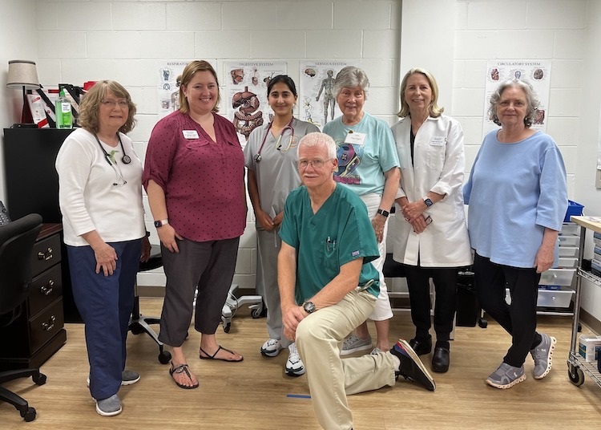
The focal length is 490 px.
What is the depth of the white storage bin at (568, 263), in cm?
330.3
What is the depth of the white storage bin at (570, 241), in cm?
329.3
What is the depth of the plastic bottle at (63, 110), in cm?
319.9
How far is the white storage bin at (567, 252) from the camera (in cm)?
329.1
